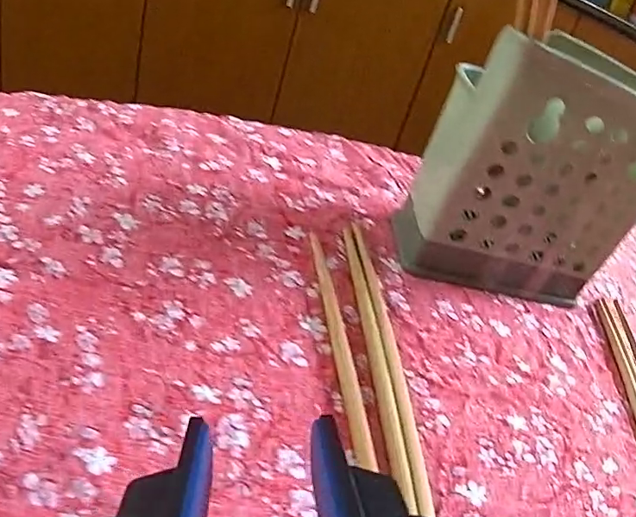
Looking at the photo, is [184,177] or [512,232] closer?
[512,232]

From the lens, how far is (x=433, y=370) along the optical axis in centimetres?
24.2

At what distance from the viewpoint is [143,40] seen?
1.221 m

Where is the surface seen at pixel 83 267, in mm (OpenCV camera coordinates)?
(-107, 3, 227)

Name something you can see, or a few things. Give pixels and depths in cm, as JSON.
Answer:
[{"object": "holder", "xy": [532, 191], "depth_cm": 25.8}]

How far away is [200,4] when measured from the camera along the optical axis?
118.6 centimetres

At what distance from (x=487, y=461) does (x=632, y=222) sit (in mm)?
169

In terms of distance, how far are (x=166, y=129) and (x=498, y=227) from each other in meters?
0.212

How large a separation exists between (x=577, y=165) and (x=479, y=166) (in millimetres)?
55

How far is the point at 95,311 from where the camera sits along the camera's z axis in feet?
0.691

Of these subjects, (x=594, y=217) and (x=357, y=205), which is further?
(x=357, y=205)

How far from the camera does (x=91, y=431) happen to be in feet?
0.556

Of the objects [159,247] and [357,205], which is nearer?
[159,247]

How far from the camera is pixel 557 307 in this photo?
315 millimetres

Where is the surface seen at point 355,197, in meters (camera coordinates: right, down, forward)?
(0.023, -0.039, 0.332)

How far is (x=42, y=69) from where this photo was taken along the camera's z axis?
3.959ft

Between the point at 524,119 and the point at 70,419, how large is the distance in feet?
0.751

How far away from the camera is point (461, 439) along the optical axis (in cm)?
21.6
